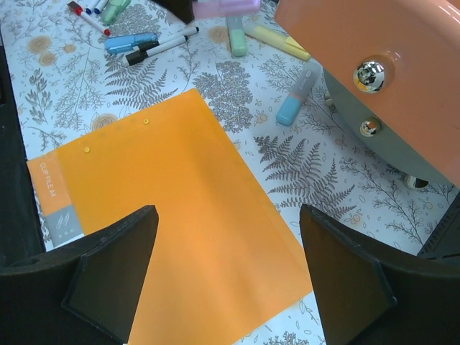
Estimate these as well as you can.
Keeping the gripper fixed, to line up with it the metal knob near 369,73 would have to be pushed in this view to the left.
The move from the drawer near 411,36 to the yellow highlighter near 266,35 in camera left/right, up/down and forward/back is 40 millimeters left, 148 millimeters up and 297 millimeters forward.
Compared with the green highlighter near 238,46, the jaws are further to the left in the image.
